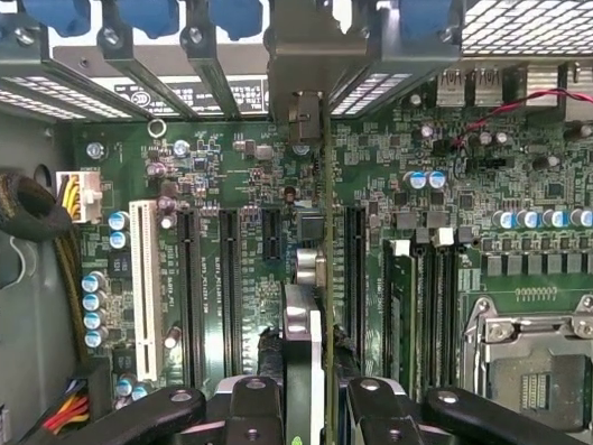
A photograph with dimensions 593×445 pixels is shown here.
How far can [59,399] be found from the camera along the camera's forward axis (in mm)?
190

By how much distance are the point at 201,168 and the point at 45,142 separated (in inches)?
2.78

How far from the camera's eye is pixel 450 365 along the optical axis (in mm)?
230

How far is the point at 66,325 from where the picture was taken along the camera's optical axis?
21.3 centimetres

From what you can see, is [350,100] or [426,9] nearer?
[426,9]

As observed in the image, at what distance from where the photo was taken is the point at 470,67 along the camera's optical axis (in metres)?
0.196

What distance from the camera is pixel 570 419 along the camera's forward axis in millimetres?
237

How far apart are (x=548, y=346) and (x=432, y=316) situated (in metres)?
0.063

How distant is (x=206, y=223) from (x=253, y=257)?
0.029m

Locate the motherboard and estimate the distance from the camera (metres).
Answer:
(261, 163), 0.216 metres

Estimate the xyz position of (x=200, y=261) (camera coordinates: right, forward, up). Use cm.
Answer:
(-4.8, 21.8, -1.9)

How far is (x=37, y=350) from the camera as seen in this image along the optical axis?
18.8 cm

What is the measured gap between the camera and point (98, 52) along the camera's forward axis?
0.111m

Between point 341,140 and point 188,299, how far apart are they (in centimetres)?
10.9

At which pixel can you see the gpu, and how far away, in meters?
[307, 387], 0.131 meters

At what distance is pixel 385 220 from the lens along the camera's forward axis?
0.732 feet

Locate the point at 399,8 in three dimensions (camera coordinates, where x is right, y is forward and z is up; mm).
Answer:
(23, 99, 48)

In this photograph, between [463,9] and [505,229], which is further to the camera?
[505,229]

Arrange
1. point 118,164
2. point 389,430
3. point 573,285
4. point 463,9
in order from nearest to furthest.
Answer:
point 389,430, point 463,9, point 118,164, point 573,285
